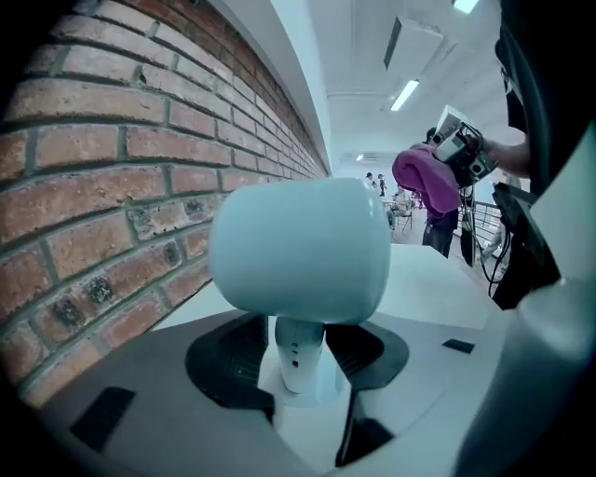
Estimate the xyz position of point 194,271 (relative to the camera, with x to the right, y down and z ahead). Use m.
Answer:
(-0.192, 0.064, 0.226)

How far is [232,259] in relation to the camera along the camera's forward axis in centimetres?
5.6

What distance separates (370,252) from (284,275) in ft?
0.108

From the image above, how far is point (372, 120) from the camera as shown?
6.540 feet

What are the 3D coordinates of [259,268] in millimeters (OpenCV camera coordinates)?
(-15, 12, 54)

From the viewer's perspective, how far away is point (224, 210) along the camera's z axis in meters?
0.060

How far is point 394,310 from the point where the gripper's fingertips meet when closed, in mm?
185

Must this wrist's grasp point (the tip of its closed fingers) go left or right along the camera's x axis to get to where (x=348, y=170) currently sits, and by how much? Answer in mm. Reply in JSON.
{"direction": "right", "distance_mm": 1389}

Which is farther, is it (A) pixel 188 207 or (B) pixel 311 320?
(A) pixel 188 207

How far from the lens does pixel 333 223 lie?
4.9 cm

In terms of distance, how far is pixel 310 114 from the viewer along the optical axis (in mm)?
737

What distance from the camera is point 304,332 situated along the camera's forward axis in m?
0.070

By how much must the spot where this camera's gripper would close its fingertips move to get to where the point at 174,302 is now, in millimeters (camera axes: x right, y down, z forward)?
(-214, 57, 71)

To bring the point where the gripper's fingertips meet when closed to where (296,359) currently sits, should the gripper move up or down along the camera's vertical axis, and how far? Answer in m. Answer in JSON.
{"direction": "down", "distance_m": 0.029}

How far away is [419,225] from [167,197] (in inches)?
150.57

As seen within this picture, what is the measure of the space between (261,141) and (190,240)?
1.335 ft

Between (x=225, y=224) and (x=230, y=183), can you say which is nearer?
(x=225, y=224)

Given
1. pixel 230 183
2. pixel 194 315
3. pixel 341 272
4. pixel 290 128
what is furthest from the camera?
pixel 290 128

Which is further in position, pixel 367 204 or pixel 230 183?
pixel 230 183

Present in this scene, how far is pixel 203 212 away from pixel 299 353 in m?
0.281

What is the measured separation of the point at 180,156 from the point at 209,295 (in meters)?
0.254

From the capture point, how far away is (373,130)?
7.361 feet

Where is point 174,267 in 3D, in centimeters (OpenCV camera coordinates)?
(-20.3, 5.1, 18.8)

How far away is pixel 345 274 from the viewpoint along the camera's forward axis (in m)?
0.048

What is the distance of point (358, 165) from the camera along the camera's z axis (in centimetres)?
329.4

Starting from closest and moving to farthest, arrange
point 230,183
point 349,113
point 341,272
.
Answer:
point 341,272
point 230,183
point 349,113

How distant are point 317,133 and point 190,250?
1.318m
